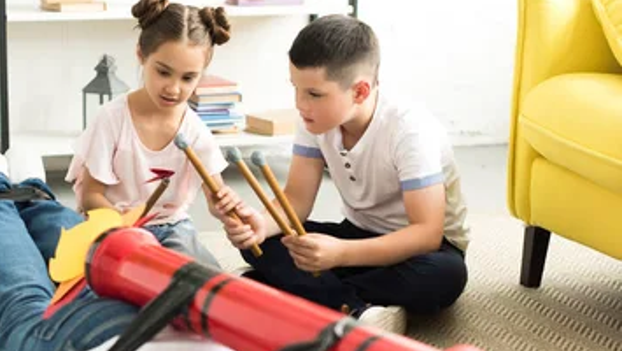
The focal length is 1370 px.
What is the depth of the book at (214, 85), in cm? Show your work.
Endpoints: (195, 91), (238, 91)
Real span ~ 12.3 cm
Span in pixels = 238 - 195 = 43 px
Depth = focal length * real span / span in pixels = 1370 * 12.3 / 43 = 391.9 cm
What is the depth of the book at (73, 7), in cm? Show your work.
Endpoints: (40, 7), (106, 6)
Real span ~ 18.0 cm
Span in pixels = sqrt((106 - 40)**2 + (7 - 6)**2) = 66 px
Depth = focal length * real span / span in pixels = 1370 * 18.0 / 66 = 373.6 cm
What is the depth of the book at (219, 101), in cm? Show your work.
Endpoints: (190, 103), (241, 101)
Real span ~ 14.5 cm
Span in pixels = sqrt((241 - 190)**2 + (103 - 101)**2) = 51 px
Depth = focal length * real span / span in pixels = 1370 * 14.5 / 51 = 389.5 cm
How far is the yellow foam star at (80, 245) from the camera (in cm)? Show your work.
Endpoints: (113, 209), (53, 283)
Real span ~ 14.6 cm
Span in pixels = sqrt((113 - 53)**2 + (283 - 209)**2) = 95 px
Depth = focal length * real span / span in pixels = 1370 * 14.6 / 95 = 210.5 cm
